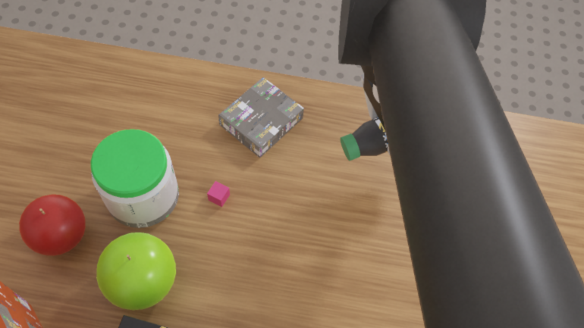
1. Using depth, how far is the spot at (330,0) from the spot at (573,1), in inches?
33.7 inches
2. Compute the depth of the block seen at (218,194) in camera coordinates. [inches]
28.2 inches
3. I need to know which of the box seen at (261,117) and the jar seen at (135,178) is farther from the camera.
the box
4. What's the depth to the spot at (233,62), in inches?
72.5 inches
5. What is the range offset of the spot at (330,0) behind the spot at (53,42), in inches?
45.2 inches
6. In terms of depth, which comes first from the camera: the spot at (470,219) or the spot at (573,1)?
the spot at (470,219)
